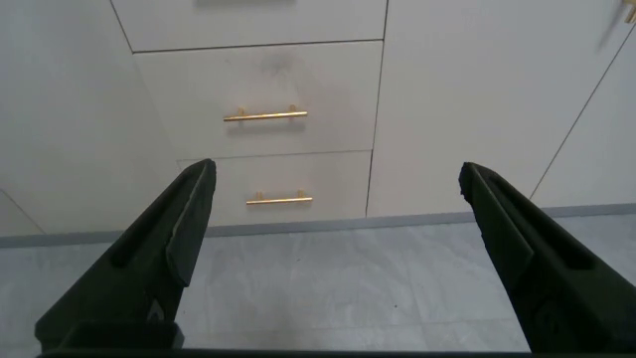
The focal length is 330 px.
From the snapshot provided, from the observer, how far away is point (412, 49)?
53.1cm

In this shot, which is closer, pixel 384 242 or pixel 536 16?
pixel 536 16

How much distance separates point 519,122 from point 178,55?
654 mm

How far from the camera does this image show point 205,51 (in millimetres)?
512

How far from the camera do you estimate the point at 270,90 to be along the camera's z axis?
569 mm

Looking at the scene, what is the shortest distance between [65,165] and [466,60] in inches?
31.68

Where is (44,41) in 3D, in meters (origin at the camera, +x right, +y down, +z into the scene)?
(-0.413, -0.212, 0.487)

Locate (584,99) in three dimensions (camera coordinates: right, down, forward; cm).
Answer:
(52.0, -15.7, 62.2)

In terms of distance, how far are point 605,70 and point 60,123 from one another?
99.7 cm

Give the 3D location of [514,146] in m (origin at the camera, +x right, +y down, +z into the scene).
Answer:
(0.431, -0.074, 0.703)

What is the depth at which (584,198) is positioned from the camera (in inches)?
33.14

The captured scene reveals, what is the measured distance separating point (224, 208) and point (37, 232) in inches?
19.60

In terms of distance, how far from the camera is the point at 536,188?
808 millimetres

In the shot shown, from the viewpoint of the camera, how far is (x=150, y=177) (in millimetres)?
702

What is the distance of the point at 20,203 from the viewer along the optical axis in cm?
74.3

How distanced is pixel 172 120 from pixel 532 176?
2.670 feet

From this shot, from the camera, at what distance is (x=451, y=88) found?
1.928ft

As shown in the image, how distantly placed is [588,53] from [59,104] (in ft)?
3.031

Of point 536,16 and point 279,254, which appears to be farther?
point 279,254

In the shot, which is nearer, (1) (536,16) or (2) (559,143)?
(1) (536,16)

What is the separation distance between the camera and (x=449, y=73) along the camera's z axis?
0.566 metres
